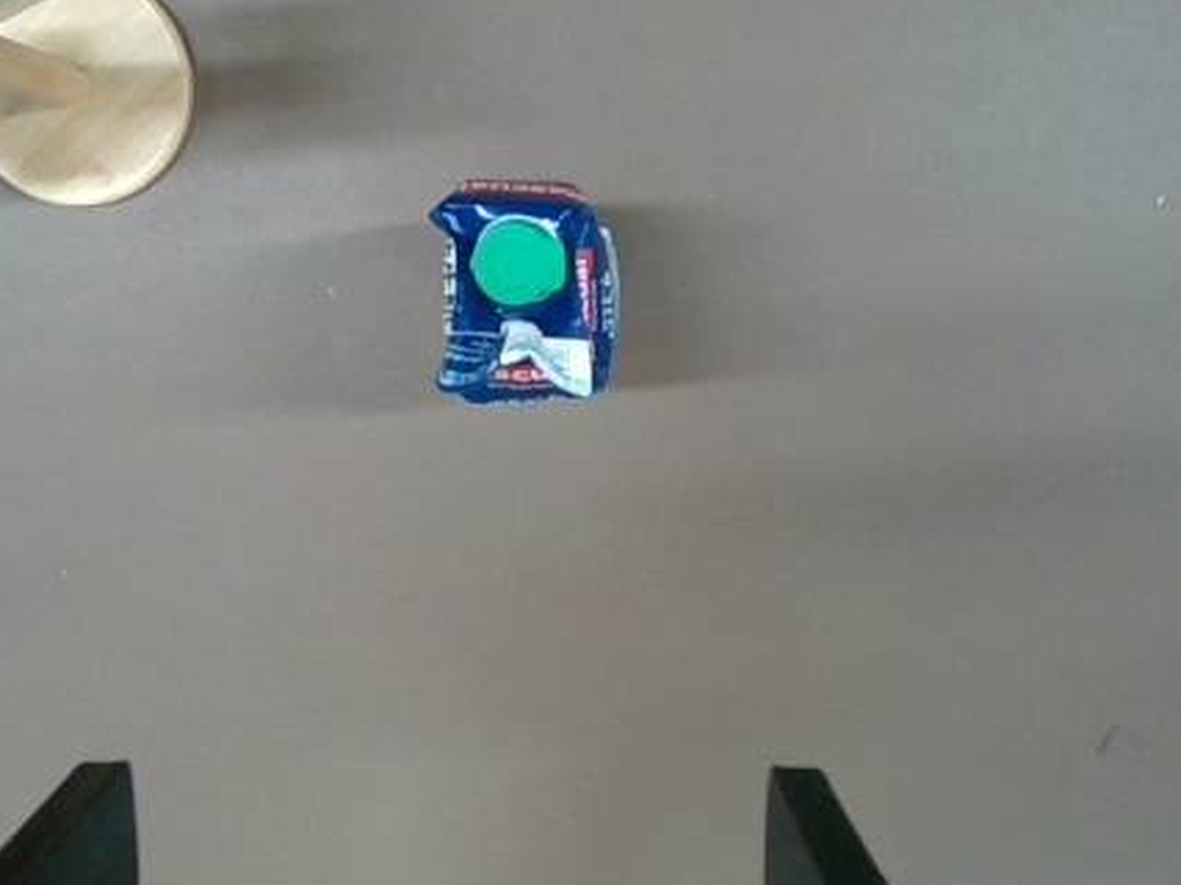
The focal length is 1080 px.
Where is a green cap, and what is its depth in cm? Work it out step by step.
Location: (518, 255)
Edge pixels: (492, 222), (543, 298)
Size in pixels = √((543 − 492)² + (298 − 222)²) = 92 px
Actual size ≈ 3.3 cm
Distance from the camera = focal length × actual size ÷ size in pixels = 1080 × 3.3 ÷ 92 = 38.7 cm
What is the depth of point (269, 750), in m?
0.639
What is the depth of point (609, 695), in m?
0.626
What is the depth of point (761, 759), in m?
0.629
